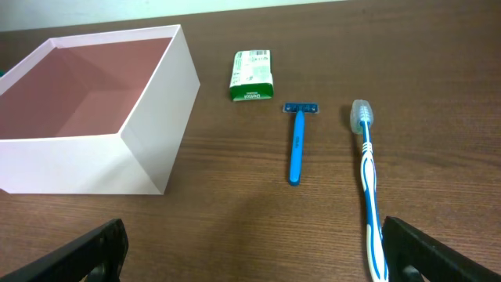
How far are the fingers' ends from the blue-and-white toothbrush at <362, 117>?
Straight-line range from the fingertips to the blue-and-white toothbrush at <362, 117>: 22.0 centimetres.
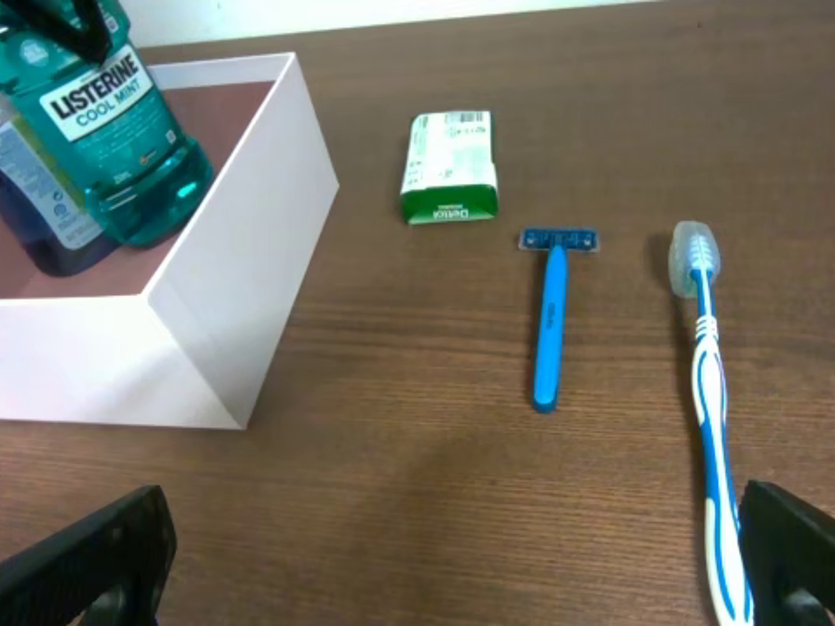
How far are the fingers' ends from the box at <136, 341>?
Straight-line range from the fingertips to the box at <136, 341>: 16.8 centimetres.
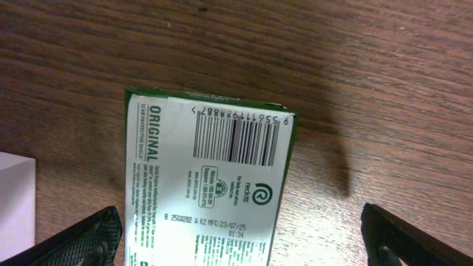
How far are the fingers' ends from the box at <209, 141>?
Straight-line range from the fingertips to the box at <209, 141>: 3.8 centimetres.
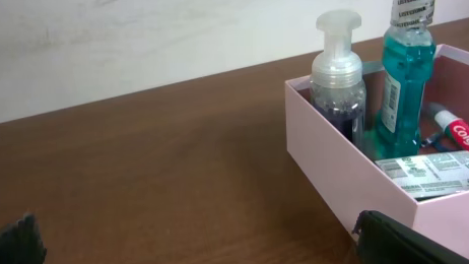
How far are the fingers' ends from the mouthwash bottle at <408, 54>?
Straight-line range from the fingertips to the mouthwash bottle at <408, 54>: 28.2 centimetres.
